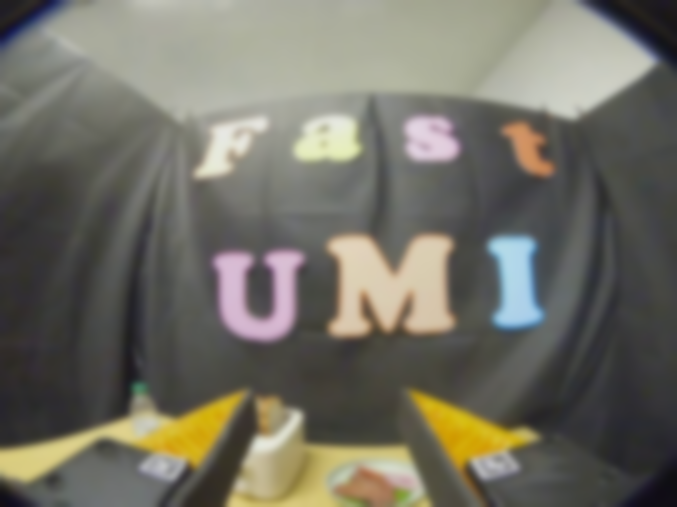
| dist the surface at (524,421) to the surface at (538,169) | 92.1 centimeters. |
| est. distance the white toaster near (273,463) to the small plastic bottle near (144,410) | 28.2 centimeters. |
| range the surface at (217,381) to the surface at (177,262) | 48.6 centimeters. |
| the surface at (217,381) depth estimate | 76.4 centimeters. |
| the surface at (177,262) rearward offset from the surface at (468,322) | 21.1 centimeters. |
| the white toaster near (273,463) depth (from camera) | 33.1 centimeters. |
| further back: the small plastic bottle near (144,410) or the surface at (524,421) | The surface at (524,421). |
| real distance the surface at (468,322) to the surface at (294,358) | 49.3 centimeters. |
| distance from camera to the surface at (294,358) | 75.1 centimeters. |
